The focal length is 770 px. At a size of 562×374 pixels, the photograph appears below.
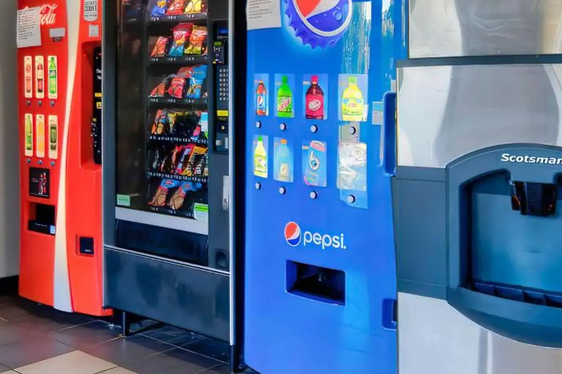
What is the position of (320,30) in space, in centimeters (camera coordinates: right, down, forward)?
(16, -64, 320)

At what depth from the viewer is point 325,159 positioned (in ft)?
10.6

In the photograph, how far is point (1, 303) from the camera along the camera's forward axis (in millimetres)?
4875

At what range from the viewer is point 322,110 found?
127 inches

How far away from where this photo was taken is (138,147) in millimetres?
4157

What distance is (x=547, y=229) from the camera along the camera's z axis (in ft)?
8.32

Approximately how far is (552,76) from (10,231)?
385 centimetres

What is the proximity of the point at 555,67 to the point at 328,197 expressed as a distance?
3.67ft

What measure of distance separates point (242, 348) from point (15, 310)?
173cm

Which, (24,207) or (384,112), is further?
(24,207)

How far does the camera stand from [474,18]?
8.39 ft

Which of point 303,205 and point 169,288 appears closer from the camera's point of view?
point 303,205

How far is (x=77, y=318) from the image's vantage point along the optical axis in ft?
15.2

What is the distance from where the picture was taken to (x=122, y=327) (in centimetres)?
435

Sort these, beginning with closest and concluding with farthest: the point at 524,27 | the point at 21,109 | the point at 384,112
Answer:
the point at 524,27, the point at 384,112, the point at 21,109

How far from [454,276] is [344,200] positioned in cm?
67

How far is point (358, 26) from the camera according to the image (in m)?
3.10

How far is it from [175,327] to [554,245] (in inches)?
93.9

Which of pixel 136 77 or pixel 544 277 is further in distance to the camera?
pixel 136 77

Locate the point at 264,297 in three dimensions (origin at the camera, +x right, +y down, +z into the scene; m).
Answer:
(-0.08, 0.50, 3.54)

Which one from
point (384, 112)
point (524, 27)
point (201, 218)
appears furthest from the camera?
point (201, 218)

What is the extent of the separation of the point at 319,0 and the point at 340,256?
105cm

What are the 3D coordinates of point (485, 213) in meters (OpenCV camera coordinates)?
(0.66, 0.09, 2.65)
